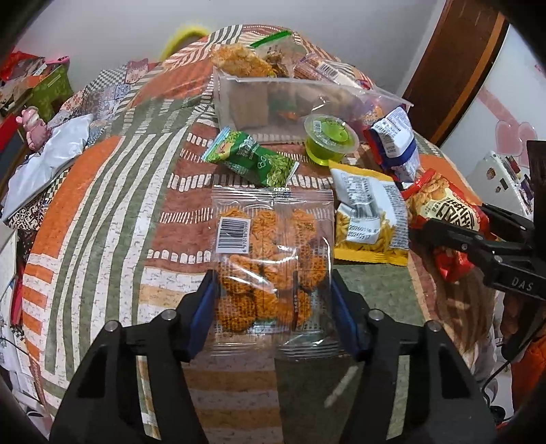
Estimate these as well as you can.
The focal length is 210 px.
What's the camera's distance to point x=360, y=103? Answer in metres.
Maybe 0.199 metres.
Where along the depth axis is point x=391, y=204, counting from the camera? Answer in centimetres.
Around 14.0 centimetres.
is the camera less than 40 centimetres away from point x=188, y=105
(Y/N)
Y.
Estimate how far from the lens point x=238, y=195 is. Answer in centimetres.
The depth is 13.6 centimetres.
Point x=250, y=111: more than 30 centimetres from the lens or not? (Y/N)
N.
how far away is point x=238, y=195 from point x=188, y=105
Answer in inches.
roughly 9.9 inches
